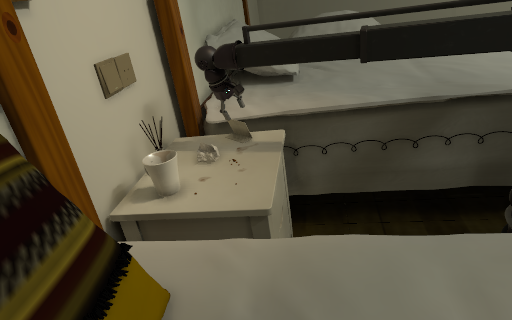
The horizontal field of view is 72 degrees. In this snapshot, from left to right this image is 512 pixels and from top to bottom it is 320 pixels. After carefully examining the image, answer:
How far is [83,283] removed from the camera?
12.98 inches

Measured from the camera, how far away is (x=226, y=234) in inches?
33.57

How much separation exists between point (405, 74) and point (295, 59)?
68.2cm

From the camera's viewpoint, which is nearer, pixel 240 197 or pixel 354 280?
pixel 354 280

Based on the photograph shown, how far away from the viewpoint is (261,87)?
1.517 meters

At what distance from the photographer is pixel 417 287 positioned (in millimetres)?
462

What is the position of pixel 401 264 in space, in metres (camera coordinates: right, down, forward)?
(0.208, 0.149, 0.502)

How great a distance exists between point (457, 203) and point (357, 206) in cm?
40.0

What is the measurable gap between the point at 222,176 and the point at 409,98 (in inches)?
26.51

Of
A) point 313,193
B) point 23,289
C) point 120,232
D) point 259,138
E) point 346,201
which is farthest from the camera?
point 346,201

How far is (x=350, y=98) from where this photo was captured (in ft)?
3.963

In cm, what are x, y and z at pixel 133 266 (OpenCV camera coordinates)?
(-15.1, 13.1, 43.4)

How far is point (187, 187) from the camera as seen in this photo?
916 mm

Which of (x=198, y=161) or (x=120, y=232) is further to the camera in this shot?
(x=198, y=161)

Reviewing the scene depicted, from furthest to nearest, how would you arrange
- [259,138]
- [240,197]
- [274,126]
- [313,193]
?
[313,193], [274,126], [259,138], [240,197]

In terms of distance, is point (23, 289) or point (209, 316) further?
point (209, 316)

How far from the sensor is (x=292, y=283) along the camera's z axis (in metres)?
0.499

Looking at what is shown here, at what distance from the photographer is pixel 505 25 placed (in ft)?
2.442

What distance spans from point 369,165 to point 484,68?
1.845 ft

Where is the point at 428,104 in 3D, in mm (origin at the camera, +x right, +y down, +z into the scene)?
(582, -187, 1188)

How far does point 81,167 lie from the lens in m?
0.791

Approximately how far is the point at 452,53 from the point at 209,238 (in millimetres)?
712

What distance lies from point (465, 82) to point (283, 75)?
0.764 metres
